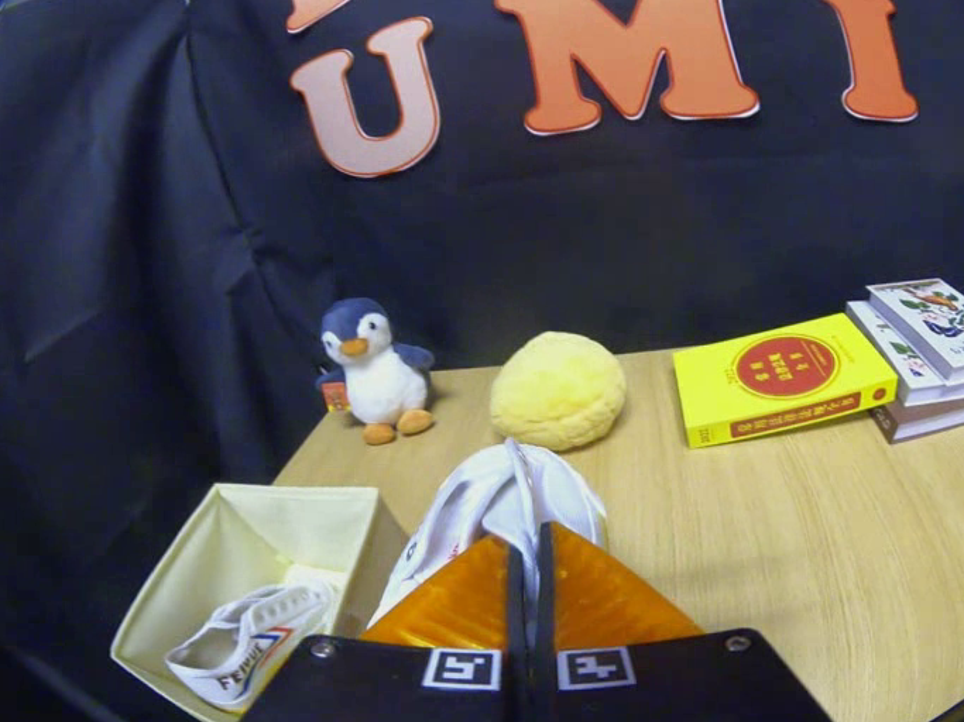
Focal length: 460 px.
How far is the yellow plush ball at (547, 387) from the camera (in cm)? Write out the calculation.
Actual span ≈ 15.0 cm
Edges: (497, 373), (623, 409)
Span in pixels = √((623 - 497)² + (409 - 373)²) = 131 px
Distance from the camera = focal length × actual span / span in pixels = 460 × 15.0 / 131 = 52.7 cm
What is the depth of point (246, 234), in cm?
82.3
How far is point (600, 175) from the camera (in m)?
0.650
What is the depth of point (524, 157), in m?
0.660
